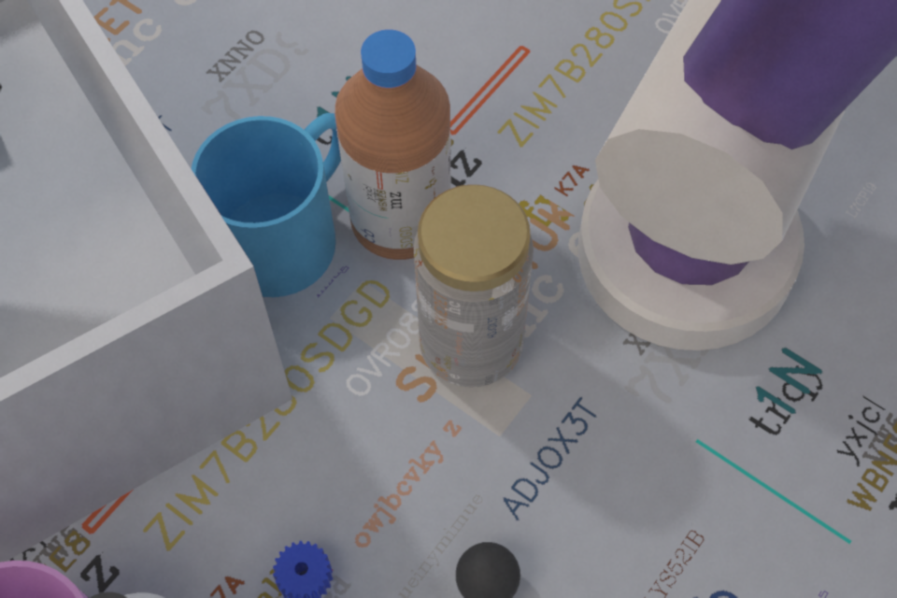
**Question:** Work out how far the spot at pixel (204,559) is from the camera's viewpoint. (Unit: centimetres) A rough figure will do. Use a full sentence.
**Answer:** The range from the camera to the spot at pixel (204,559) is 73 cm.

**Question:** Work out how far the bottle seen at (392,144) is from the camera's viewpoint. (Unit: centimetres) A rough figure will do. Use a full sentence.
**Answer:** The range from the camera to the bottle seen at (392,144) is 71 cm.

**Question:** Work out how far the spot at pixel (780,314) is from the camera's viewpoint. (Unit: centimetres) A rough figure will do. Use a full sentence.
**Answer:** The range from the camera to the spot at pixel (780,314) is 80 cm.

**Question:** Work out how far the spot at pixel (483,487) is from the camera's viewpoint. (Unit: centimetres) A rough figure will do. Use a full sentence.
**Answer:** The range from the camera to the spot at pixel (483,487) is 75 cm.

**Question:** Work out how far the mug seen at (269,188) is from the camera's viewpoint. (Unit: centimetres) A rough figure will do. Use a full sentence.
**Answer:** The range from the camera to the mug seen at (269,188) is 84 cm.

